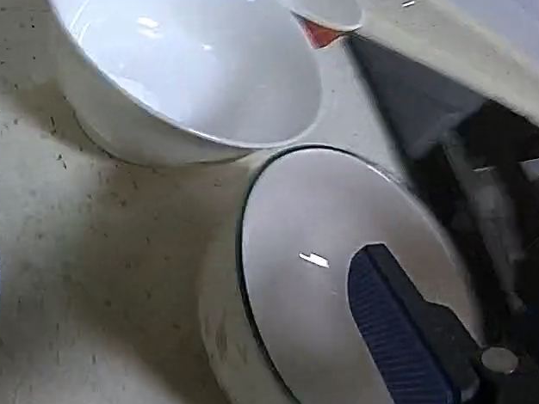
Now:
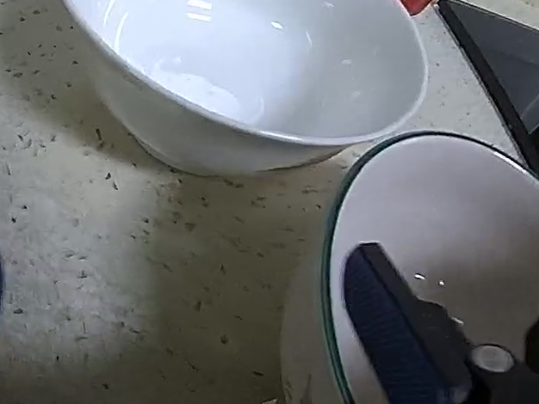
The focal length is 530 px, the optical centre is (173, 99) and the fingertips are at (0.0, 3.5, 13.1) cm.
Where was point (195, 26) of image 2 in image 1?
[143, 40]
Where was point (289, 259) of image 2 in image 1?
[203, 235]
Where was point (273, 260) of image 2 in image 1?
[189, 234]
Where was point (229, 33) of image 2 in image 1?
[170, 49]
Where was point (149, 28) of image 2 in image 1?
[106, 37]
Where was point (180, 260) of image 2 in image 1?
[115, 229]
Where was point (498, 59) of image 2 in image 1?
[396, 90]
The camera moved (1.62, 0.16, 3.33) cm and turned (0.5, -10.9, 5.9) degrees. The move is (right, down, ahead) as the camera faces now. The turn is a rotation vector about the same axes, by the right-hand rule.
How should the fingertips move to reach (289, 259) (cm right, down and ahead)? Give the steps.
In image 1: (203, 235)
Lens distortion: too large to triangulate
Estimated depth ≈ 14.9 cm
Right of the camera ≈ 3.4 cm
Down from the camera ≈ 4.7 cm
From the fingertips = (right, down, depth) - fingertips = (3.4, 4.7, 14.9) - (0.0, 3.5, 13.1) = (3.4, 1.2, 1.8) cm
Between the fingers? maybe
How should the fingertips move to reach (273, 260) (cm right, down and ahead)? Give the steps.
In image 1: (189, 234)
Lens distortion: too large to triangulate
Estimated depth ≈ 14.8 cm
Right of the camera ≈ 2.9 cm
Down from the camera ≈ 4.7 cm
From the fingertips = (right, down, depth) - fingertips = (2.9, 4.7, 14.8) - (0.0, 3.5, 13.1) = (2.9, 1.2, 1.7) cm
Between the fingers? maybe
